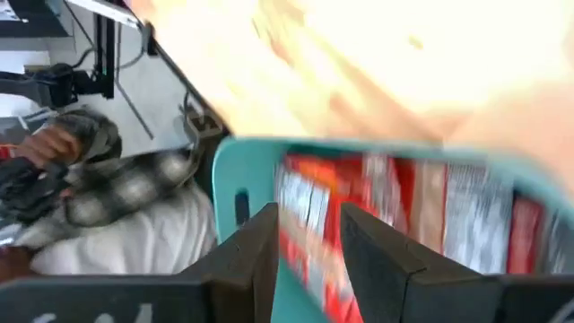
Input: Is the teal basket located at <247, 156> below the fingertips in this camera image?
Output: No.
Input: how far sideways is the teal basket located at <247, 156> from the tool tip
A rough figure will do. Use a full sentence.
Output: Lining my fingers up with the teal basket located at <247, 156> takes a sideways move of 0.05 m left.
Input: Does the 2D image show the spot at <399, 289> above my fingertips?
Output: No.
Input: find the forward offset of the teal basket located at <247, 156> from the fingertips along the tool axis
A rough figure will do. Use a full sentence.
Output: In the gripper's forward direction, the gap from the tips to the teal basket located at <247, 156> measures 0.18 m.
